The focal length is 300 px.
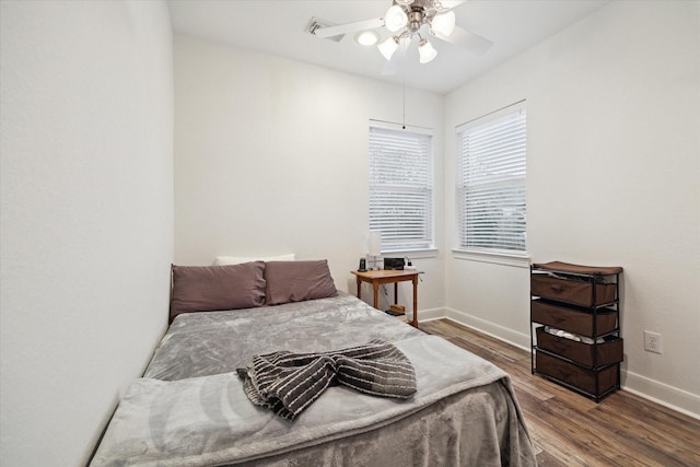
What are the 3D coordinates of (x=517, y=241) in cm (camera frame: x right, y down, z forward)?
(164, 7, 296)

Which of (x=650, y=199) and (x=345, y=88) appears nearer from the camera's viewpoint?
(x=650, y=199)

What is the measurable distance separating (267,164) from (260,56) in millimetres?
1003

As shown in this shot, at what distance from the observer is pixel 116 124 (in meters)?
1.02

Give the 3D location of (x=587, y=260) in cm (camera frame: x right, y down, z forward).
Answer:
(184, 21, 234)

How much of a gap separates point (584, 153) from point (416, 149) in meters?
1.71

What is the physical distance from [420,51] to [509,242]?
201cm

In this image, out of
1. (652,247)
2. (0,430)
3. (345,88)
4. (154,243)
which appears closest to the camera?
(0,430)

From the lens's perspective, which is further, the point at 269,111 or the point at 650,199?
the point at 269,111

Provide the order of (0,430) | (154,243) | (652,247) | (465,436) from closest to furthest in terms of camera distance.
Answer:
(0,430), (465,436), (154,243), (652,247)

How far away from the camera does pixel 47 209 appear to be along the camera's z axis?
60cm

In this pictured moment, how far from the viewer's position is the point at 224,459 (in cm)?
74

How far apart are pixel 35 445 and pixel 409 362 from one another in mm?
1007

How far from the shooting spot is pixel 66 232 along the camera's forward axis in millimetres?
672

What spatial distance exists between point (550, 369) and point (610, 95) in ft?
6.71

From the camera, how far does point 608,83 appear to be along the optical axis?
2.21 meters

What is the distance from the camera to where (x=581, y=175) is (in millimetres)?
2383

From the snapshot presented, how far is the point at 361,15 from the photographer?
2.30 meters

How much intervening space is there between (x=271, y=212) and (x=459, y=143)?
7.64ft

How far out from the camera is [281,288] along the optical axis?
7.84 ft

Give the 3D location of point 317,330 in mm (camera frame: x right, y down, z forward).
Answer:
(-181, 545, 1694)

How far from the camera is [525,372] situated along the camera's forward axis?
2373 mm

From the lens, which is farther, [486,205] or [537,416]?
[486,205]
